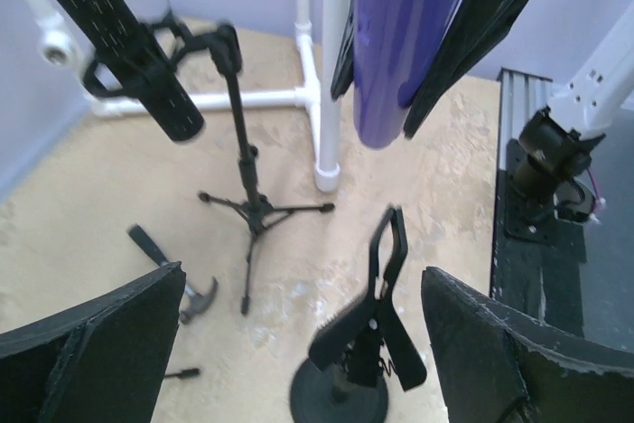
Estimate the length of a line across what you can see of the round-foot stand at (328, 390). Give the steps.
Real span ≈ 10.7 cm
Edges: (291, 390), (386, 390)
Span in the image = 386 - 291 = 95 px
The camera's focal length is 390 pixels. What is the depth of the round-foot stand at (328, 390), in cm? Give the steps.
Distance = focal length · real span / span in the image = 390 · 10.7 / 95 = 43.9 cm
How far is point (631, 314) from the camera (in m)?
0.49
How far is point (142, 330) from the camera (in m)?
0.11
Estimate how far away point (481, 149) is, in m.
0.66
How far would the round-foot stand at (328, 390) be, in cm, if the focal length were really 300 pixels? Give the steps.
Distance = focal length · real span / span in the image = 300 · 10.7 / 95 = 33.8 cm
